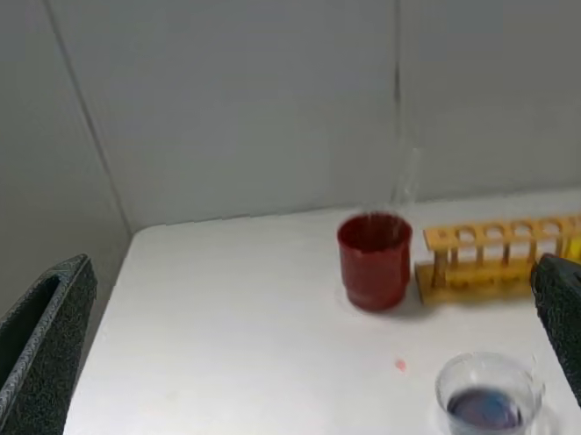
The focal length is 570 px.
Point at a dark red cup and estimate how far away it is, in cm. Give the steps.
Location: (373, 234)
Endpoints: (374, 212), (374, 310)
Apparent size = 310 - 212 = 98 px
True size ≈ 11.1 cm
Depth = focal length * true size / apparent size = 570 * 11.1 / 98 = 64.6 cm
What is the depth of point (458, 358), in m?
0.556
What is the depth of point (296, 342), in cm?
62.5
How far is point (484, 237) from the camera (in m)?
0.577
